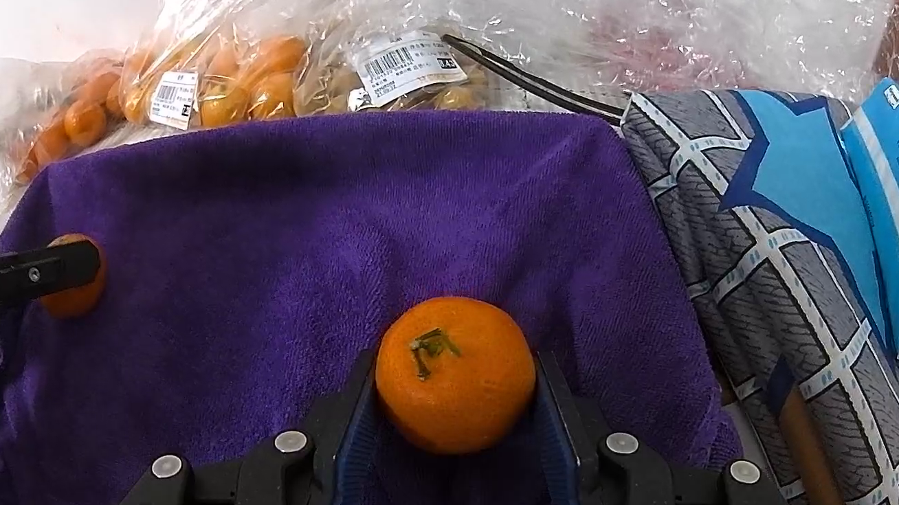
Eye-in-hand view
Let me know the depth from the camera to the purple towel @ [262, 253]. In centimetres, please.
16.3 cm
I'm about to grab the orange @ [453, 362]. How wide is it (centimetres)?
3.8 cm
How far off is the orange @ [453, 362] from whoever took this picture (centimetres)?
9.4 cm
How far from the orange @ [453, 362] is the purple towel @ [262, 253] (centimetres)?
10.8 cm
